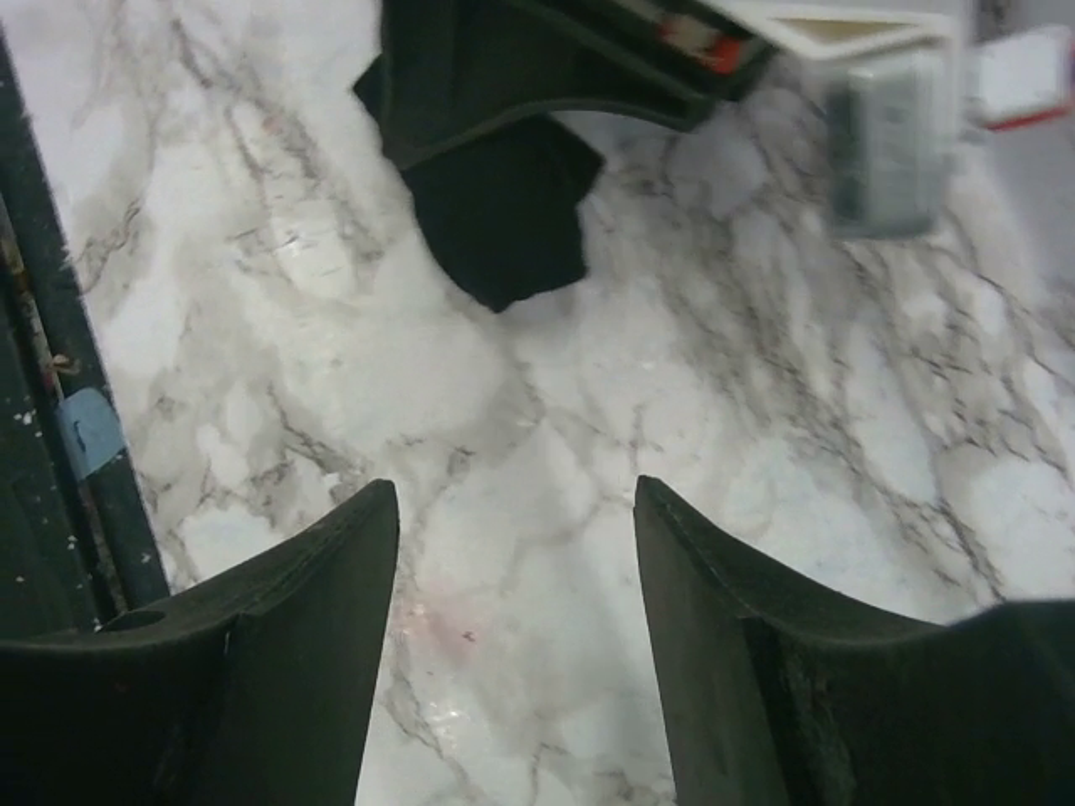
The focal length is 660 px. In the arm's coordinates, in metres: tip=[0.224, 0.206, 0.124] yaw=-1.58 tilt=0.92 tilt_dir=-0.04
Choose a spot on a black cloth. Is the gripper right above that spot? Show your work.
Black cloth: at (498, 197)
Where the gripper would land: (517, 470)
Offset right in the picture ~ -0.005 m
Offset up in the picture ~ 0.091 m
Picture right, in the arm's axes = (cos(yaw), sin(yaw)) = (cos(-1.58), sin(-1.58)) = (-0.009, -1.000)
Picture up, in the arm's axes = (-sin(yaw), cos(yaw)) = (1.000, -0.009)
Move = offset right * picture right + offset up * picture up = -0.005 * (-0.009, -1.000) + 0.091 * (1.000, -0.009) = (0.091, 0.004) m
Target = tip + move = (0.224, 0.206) + (0.091, 0.004) = (0.315, 0.210) m
Distance to move = sqrt(0.091**2 + 0.004**2) = 0.091 m
Lined up (within 0.02 m)? 0.091 >= 0.02, so no
